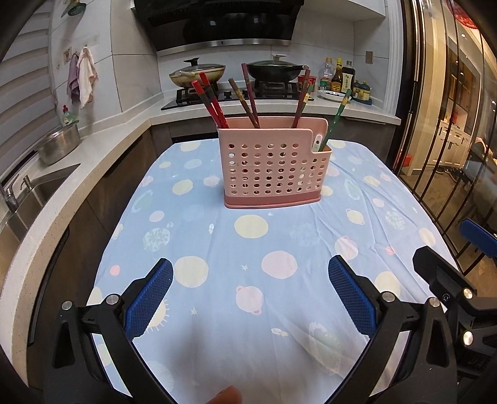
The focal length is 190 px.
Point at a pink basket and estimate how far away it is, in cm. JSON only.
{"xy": [270, 164], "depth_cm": 28.9}
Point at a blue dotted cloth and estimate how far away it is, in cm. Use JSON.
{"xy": [251, 313], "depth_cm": 20.2}
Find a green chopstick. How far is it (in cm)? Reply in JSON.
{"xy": [344, 101], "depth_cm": 28.0}
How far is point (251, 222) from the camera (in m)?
0.313
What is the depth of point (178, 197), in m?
0.366
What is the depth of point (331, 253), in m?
0.263
